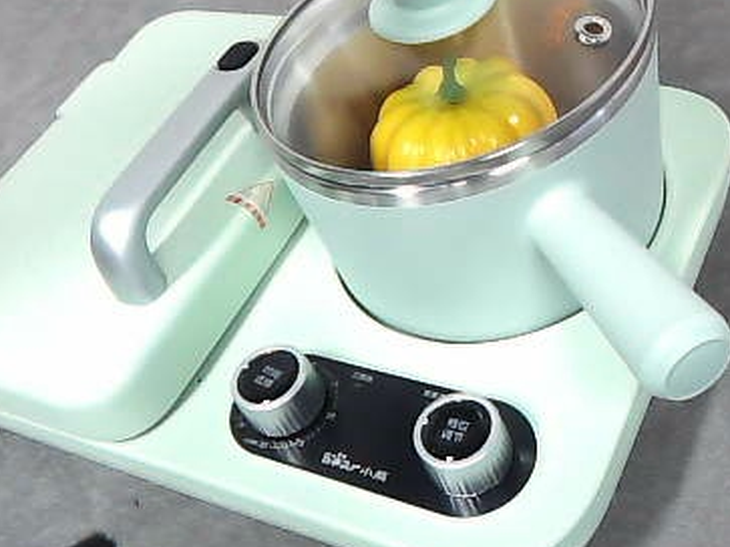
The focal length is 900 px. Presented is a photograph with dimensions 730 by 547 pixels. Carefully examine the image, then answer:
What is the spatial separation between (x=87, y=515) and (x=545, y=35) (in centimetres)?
30.6

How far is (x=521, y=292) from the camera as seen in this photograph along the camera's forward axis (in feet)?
1.11

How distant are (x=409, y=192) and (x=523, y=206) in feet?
0.13

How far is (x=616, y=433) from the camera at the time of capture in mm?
319

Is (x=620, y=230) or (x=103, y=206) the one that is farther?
(x=103, y=206)

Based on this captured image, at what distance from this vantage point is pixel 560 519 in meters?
0.30

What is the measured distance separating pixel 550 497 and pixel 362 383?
0.311 feet

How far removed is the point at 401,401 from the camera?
0.36 metres

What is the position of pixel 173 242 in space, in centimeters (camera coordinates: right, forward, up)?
(-8.1, 40.0, 1.3)

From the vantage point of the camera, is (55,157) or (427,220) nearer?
(427,220)

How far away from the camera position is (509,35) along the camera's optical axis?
38.0 cm

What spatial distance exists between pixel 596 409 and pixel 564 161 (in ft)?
0.30

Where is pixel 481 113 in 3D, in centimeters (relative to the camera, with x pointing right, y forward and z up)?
(4.8, 37.7, 6.6)

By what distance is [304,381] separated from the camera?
1.176ft

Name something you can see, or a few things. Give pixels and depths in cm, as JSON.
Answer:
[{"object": "lid", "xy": [455, 37], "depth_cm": 33.1}, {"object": "small steamer", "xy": [485, 228], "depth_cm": 31.4}]

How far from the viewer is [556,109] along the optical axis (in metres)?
0.38

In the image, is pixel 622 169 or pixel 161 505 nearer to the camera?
pixel 622 169

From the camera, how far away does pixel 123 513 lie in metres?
0.44
